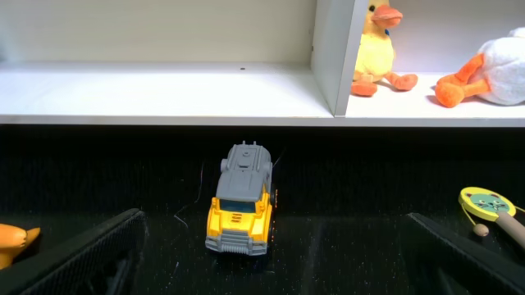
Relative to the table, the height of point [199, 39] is 13.4cm.
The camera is 23.1cm above the table.
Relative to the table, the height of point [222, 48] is 12.1cm.
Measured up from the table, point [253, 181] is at 6.9cm.
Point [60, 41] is 12.8cm above the table.
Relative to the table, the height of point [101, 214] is 0.0cm.
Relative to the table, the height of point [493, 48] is 16.2cm.
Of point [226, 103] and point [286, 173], point [226, 103] is higher.
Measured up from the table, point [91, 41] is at 12.9cm.
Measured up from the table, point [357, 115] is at 9.7cm.
